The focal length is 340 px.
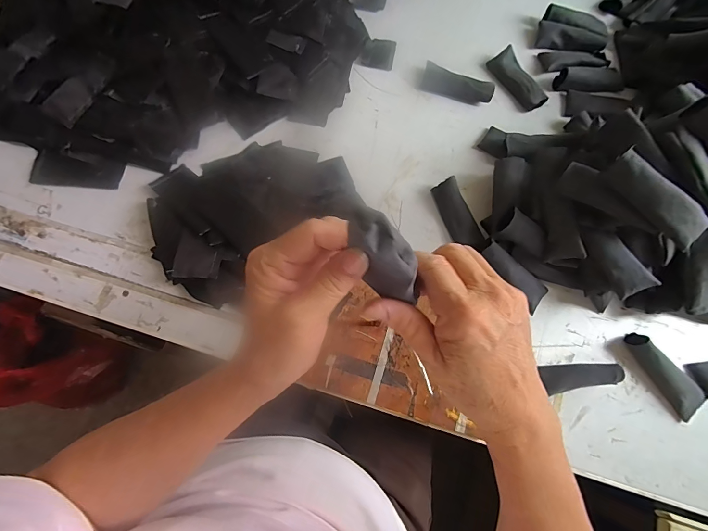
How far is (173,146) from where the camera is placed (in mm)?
474

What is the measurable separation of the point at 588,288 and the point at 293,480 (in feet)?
1.314

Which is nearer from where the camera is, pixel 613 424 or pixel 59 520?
pixel 59 520

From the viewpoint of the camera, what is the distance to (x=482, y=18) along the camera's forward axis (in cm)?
57.4

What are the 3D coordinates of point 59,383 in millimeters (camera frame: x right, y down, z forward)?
(-781, 312, 909)

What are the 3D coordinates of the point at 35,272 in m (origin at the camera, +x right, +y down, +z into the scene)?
(-0.397, 0.009, 0.427)

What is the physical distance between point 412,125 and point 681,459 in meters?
0.533

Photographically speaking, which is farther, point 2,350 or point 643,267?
point 2,350

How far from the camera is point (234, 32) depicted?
1.581 ft

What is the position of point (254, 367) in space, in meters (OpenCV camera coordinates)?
(-0.056, 0.057, 0.194)

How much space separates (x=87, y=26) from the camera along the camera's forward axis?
47.5 cm

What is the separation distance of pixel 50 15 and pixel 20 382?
82.2 centimetres

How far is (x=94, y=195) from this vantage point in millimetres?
460

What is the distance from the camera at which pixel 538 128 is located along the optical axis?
1.675 ft

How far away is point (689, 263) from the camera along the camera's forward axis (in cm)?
38.8

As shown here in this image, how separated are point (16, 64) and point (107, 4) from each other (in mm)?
158

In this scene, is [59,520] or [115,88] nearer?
[59,520]

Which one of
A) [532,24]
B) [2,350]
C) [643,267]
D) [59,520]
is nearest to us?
[59,520]

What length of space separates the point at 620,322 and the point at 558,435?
0.325m

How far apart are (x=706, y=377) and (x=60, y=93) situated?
0.906 meters

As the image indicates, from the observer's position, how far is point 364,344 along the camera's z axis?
1.333 ft

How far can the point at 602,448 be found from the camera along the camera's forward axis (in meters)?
0.394

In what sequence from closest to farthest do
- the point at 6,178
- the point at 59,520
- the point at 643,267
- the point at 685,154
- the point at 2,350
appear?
the point at 59,520 → the point at 685,154 → the point at 643,267 → the point at 6,178 → the point at 2,350
